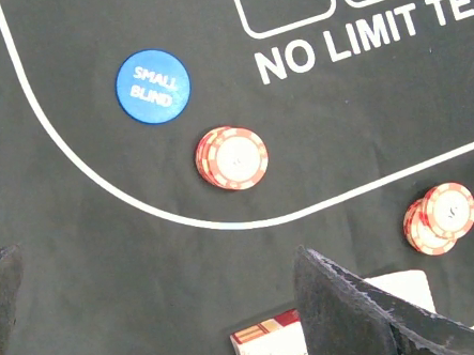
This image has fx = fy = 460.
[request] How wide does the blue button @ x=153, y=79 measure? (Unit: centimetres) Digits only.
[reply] 4.8
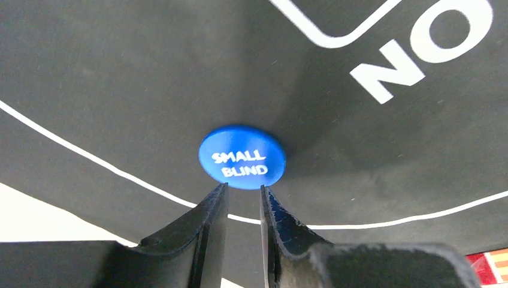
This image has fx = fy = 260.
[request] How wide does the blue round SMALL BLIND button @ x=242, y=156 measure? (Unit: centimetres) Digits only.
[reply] 4.8
